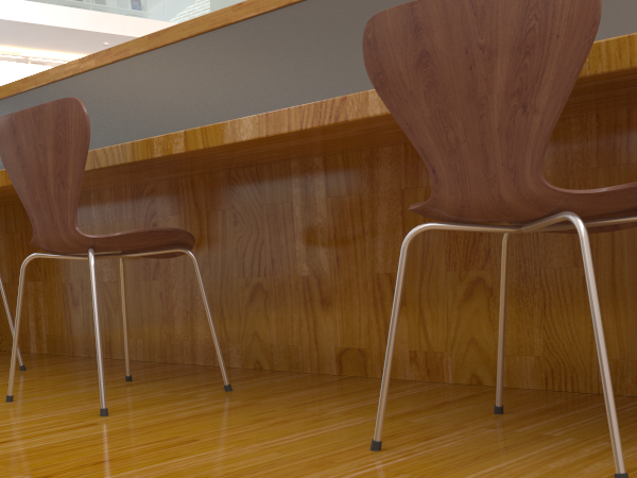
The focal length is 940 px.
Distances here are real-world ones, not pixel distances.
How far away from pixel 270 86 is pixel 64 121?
73 cm

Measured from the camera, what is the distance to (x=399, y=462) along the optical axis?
1.42 meters

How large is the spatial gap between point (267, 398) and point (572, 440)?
2.52 feet

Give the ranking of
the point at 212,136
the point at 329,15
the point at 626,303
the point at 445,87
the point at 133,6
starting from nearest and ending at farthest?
the point at 445,87 → the point at 626,303 → the point at 212,136 → the point at 329,15 → the point at 133,6

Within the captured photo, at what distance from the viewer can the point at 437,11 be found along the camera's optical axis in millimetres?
1394

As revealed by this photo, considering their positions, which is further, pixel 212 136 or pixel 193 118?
pixel 193 118

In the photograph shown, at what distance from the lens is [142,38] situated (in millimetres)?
2953

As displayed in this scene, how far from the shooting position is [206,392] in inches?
87.6

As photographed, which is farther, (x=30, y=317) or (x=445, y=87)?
(x=30, y=317)

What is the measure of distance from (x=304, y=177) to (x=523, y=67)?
1.18 m

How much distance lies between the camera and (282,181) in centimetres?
251

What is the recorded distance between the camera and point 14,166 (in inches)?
86.1

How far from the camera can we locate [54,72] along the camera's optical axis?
3305 millimetres

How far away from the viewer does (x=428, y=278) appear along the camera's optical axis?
2203 mm

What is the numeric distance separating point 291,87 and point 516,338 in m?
0.93

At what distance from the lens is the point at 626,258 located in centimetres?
188

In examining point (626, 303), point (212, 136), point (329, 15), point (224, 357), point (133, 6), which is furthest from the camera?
point (133, 6)

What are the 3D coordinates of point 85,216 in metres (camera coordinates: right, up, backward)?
(-0.79, 0.08, -3.15)

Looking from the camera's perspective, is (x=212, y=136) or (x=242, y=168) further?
(x=242, y=168)

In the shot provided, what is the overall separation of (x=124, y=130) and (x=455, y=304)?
4.58 feet

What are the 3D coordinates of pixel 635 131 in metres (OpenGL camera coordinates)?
(0.60, 0.20, -1.87)

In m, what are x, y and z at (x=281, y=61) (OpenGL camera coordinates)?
(-0.10, 0.48, -2.56)

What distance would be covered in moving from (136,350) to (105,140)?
0.71 metres
